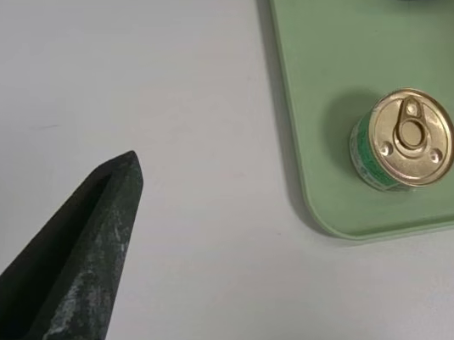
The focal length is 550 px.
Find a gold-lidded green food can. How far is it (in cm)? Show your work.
Location: (405, 133)
Edge pixels: (350, 152), (452, 127)
Size in pixels = sqrt((452 - 350)^2 + (152 - 127)^2) = 105 px
True size: about 7.1 cm
Distance from the camera = focal length * true size / size in pixels = 550 * 7.1 / 105 = 37.2 cm
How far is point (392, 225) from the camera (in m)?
0.38
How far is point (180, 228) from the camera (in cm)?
33.4
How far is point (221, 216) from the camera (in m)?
0.34
